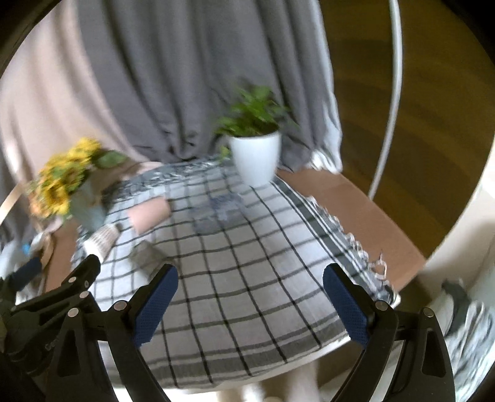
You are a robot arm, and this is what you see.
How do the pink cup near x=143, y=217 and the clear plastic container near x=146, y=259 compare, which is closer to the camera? the clear plastic container
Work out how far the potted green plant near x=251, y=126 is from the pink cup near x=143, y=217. approx. 360 mm
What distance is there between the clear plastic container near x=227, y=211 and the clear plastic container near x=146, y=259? approx. 230 mm
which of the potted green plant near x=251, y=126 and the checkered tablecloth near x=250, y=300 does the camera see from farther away the potted green plant
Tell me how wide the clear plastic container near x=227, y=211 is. approx. 134 mm
